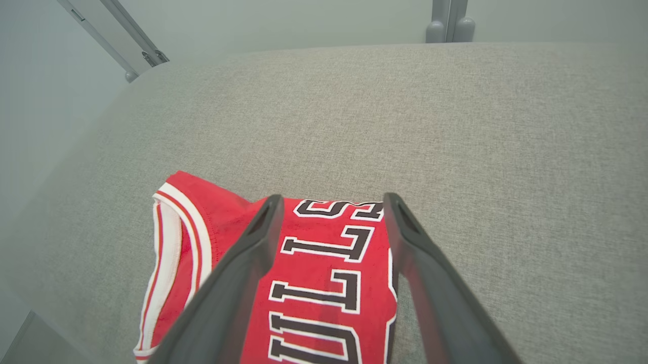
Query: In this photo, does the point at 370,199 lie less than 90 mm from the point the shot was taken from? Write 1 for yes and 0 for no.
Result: 0
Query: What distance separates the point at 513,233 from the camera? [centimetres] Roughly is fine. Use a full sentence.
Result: The z-distance from the camera to the point at 513,233 is 18 cm.
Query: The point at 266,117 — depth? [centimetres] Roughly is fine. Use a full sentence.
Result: Measured from the camera, the point at 266,117 is 31 cm away.
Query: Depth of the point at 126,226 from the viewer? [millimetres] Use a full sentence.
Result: From where the picture was taken, the point at 126,226 is about 282 mm away.
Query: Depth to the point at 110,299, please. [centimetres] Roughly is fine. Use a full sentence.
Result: Measured from the camera, the point at 110,299 is 25 cm away.
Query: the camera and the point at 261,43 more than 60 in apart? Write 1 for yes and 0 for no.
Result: 0
